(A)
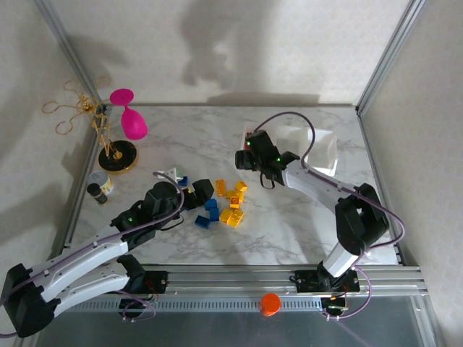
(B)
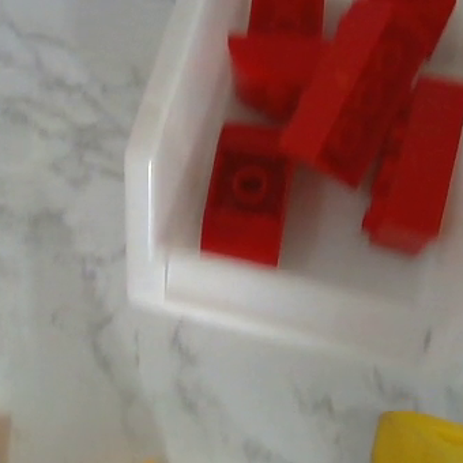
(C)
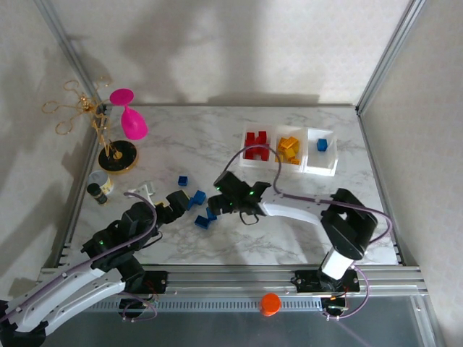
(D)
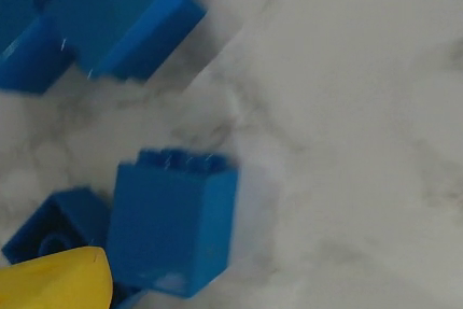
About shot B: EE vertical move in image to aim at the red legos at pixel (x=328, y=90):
up
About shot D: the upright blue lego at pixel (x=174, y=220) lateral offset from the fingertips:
left 4 cm
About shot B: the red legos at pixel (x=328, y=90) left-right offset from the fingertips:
right 6 cm
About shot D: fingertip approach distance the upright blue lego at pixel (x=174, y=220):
4 cm
